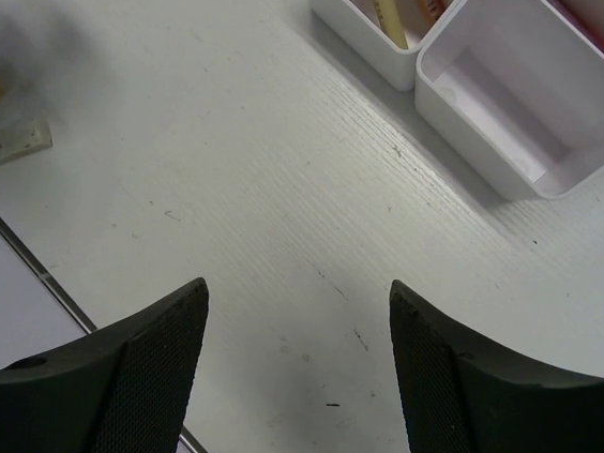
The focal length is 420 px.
nearer the camera, the point at column 259, row 33 or the point at column 571, row 17: The point at column 571, row 17
the point at column 153, row 170 observed depth: 30.6 centimetres
the point at column 291, row 346 distance from viewpoint: 28.7 centimetres
